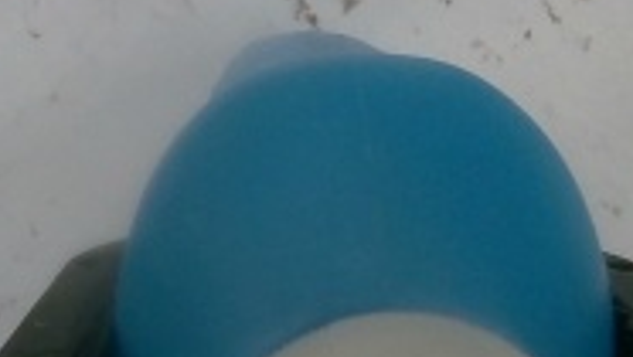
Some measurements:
- Estimate the camera's range to the spot at pixel 39,151. Measure in inches.
- 8.7 inches
- Estimate how far from the lens the spot at pixel 495,73 is. Measure in inches.
- 9.0 inches
- Please compute the straight-line distance between the spot at pixel 202,59 and the spot at pixel 580,8. Measure in inches.
- 4.4 inches
- What's the depth of the spot at pixel 45,32 in this frame? Measure in inches.
- 8.5 inches
- Range to the spot at pixel 580,8? Measure in inches.
- 8.9 inches
- Checking: how far is the spot at pixel 202,59 from my camera right now? Measure in inches.
- 8.7 inches
- I need to know if the spot at pixel 52,8 is closer than 3 inches to the camera. (Y/N)
- N
- Can you estimate how far the spot at pixel 39,151 is from the spot at pixel 277,28? Measure in inches.
- 3.2 inches
